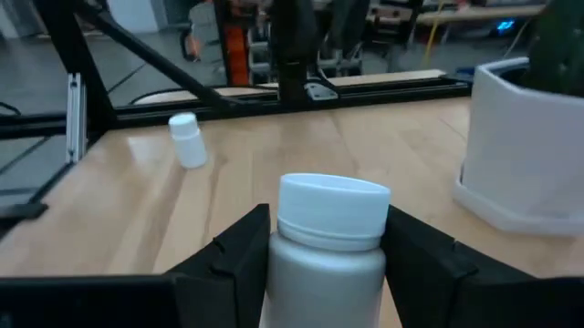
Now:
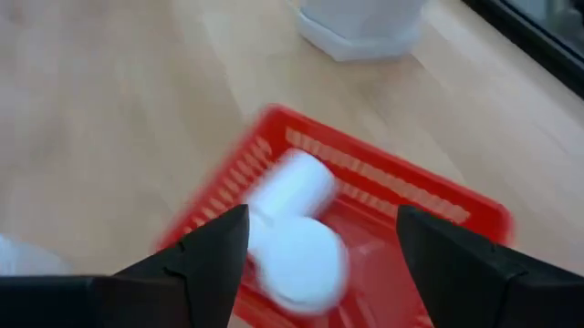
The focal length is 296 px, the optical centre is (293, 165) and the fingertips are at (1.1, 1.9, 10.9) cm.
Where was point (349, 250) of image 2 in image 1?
out of view
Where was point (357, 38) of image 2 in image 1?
[522, 213]
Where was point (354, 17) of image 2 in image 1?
[521, 194]
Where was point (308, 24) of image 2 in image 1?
[464, 190]
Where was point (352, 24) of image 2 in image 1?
[519, 199]
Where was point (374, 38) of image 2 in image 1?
[544, 217]
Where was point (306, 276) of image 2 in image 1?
out of view
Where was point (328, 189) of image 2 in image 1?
out of view
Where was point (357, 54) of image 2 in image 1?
[521, 226]
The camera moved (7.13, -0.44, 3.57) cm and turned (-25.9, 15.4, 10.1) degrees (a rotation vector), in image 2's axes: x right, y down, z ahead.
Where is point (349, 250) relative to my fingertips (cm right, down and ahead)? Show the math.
Match in image 1: out of view, so can't triangulate
Depth by eye ≈ 20.0 cm
Right of the camera = (x − centre x) × depth / focal length = (349 − 293) × 20.0 / 296 = 3.8 cm
Down from the camera = (y − centre y) × depth / focal length = (250 − 165) × 20.0 / 296 = 5.7 cm
Offset = (right, down, depth) − fingertips = (3.8, 5.7, 20.0) − (1.1, 1.9, 10.9) = (2.7, 3.8, 9.1) cm
Between the fingers? no
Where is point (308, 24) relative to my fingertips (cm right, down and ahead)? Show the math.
Match in image 1: (464, 190)
Lens distortion: small
Corrected for the turn = (464, 190) rotated by (25.9, -15.4, -10.1) degrees = (369, 32)
Parallax in x = 369 − 308 = 61 px
Pixels from centre = 369 − 293 = 76 px
Depth = (focal length × move right − pixels from centre × move ahead) / parallax = (296 × 7.13 − 76 × 3.57) / 61 = (2110.48 − 271.32) / 61 = 1839.16 / 61 = 30.2 cm
Right of the camera = (x − centre x) × depth / focal length = (308 − 293) × 30.2 / 296 = 1.5 cm
Down from the camera = (y − centre y) × depth / focal length = (24 − 165) × 30.2 / 296 = -14.4 cm
Offset = (right, down, depth) − fingertips = (1.5, -14.4, 30.2) − (1.1, 1.9, 10.9) = (0.4, -16.3, 19.3) cm
Between the fingers? no
